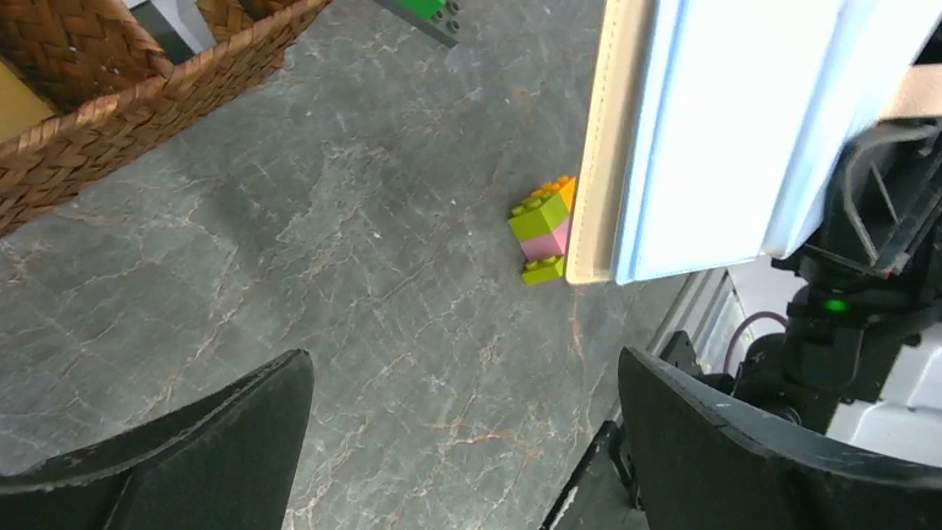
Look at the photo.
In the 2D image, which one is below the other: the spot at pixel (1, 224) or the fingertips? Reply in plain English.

The fingertips appear below the spot at pixel (1, 224) in the 2D image.

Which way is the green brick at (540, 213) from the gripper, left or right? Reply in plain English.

Hmm, right.

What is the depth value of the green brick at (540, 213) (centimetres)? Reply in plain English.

About 37.6 centimeters.

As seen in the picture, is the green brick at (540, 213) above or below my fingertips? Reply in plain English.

In the picture, the green brick at (540, 213) is above the fingertips.

